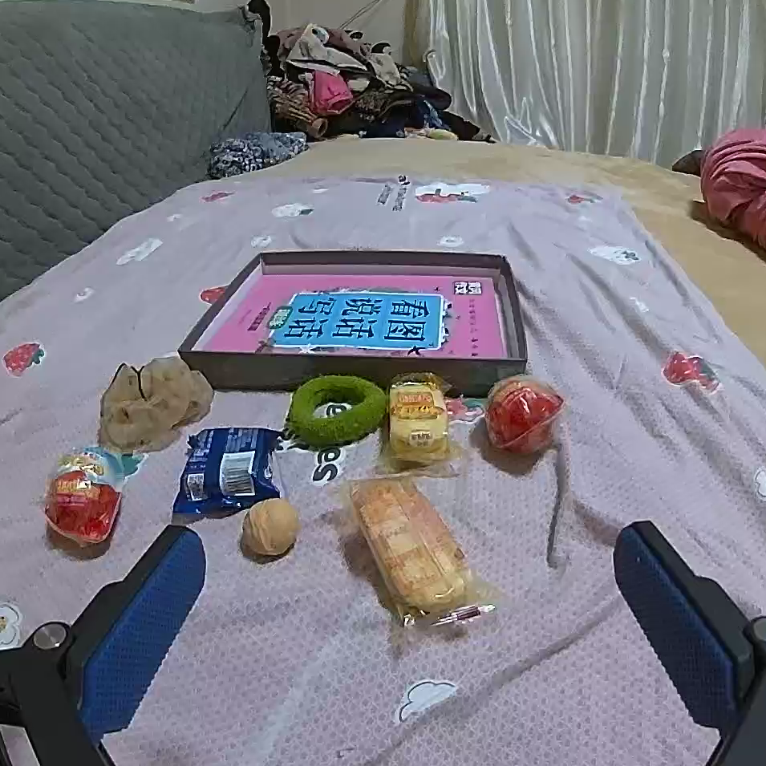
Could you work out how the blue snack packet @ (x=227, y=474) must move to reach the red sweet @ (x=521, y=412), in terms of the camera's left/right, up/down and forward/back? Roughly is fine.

right 18 cm / up 4 cm / forward 2 cm

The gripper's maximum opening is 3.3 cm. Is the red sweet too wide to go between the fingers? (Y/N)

Y

